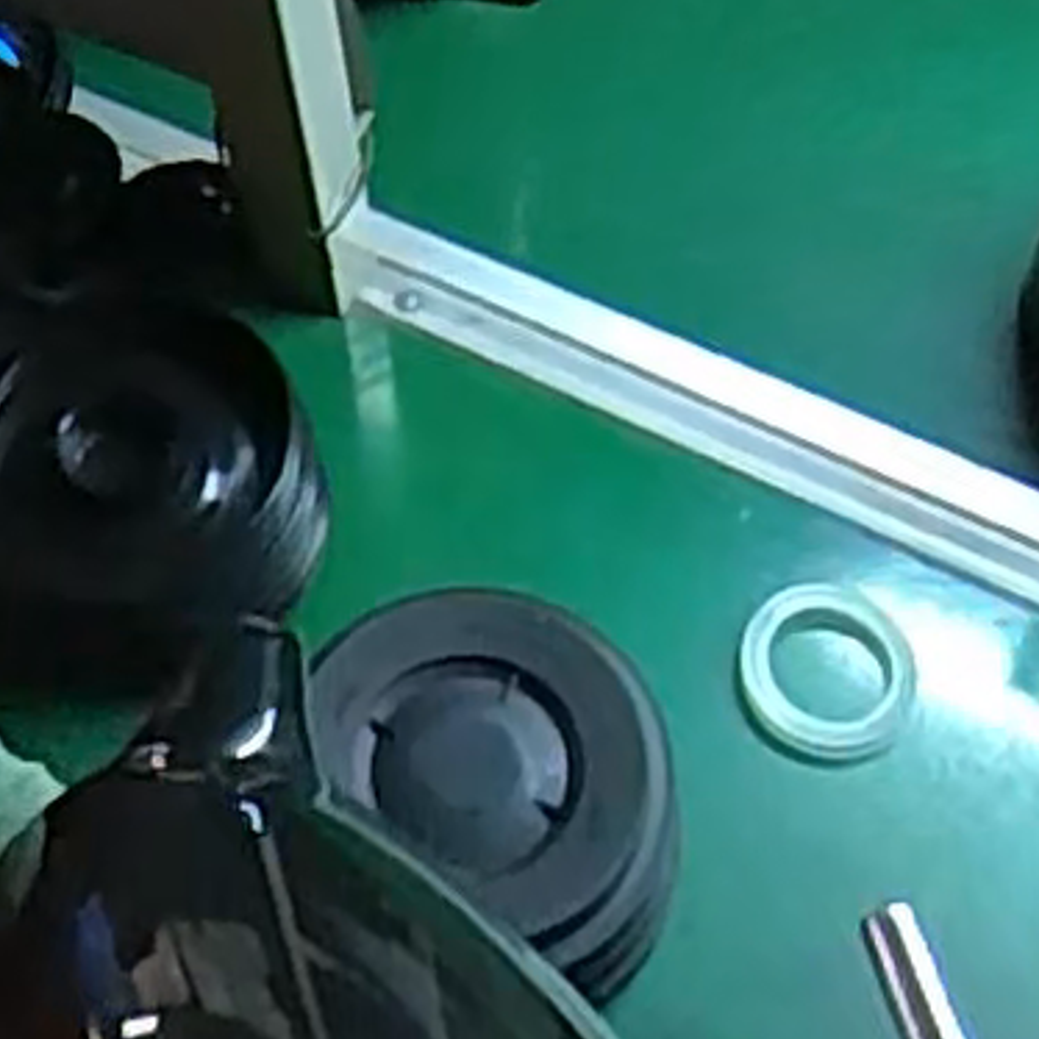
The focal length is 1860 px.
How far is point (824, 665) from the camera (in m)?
0.610
